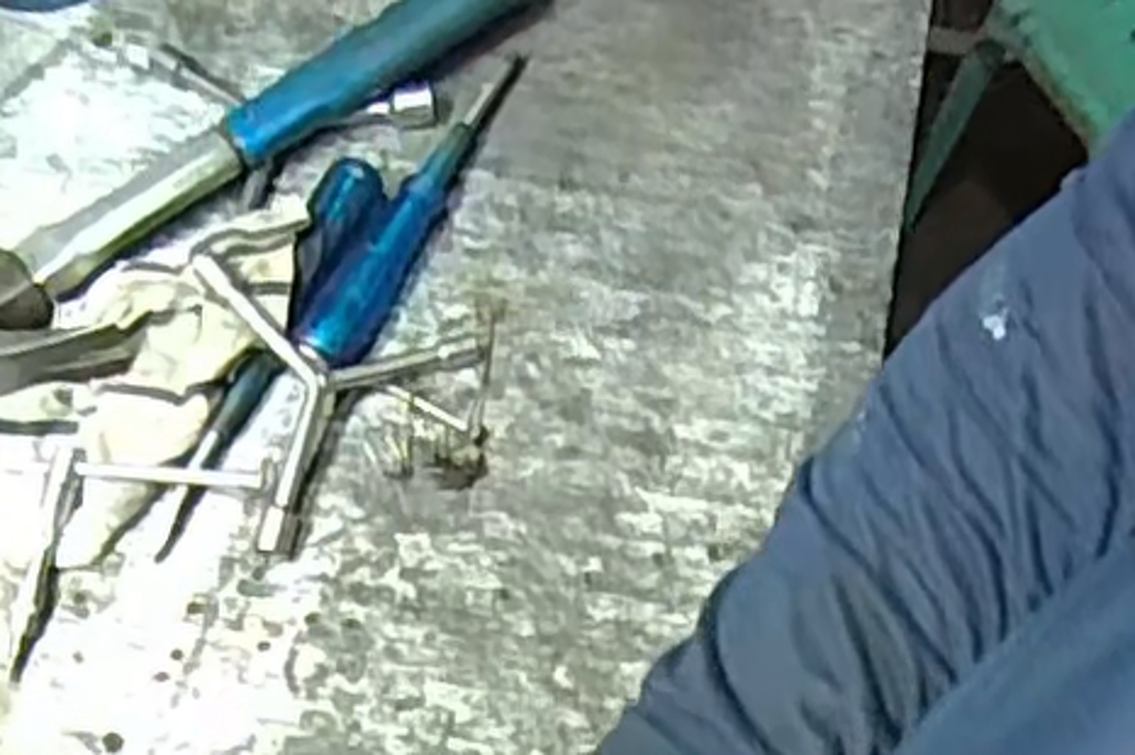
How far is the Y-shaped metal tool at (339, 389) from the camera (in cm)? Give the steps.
Opposite edges: (190, 259), (484, 462)
Real size parallel to the image plane ~ 14.4 cm
Apparent size = sqrt((484 - 190)**2 + (462 - 259)**2) = 357 px
Focal length ~ 1470 px
Depth = focal length * real size / apparent size = 1470 * 14.4 / 357 = 59.3 cm
